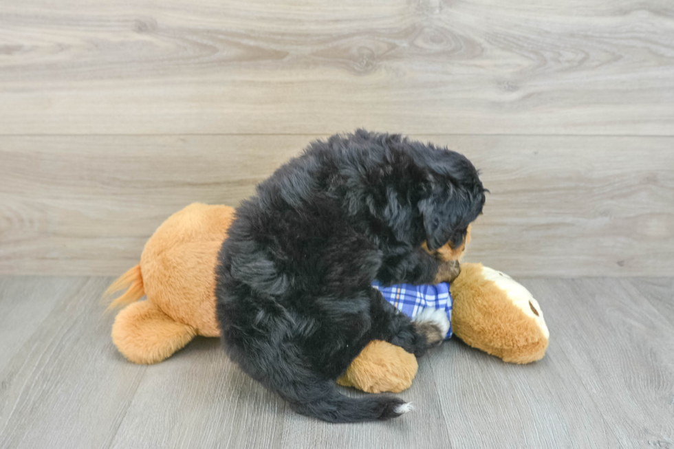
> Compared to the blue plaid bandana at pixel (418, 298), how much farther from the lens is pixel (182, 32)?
About 9.6 centimetres
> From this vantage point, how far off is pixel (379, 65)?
About 71.8 centimetres
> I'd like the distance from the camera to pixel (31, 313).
About 75.3 centimetres
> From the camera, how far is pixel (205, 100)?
About 73.5 centimetres
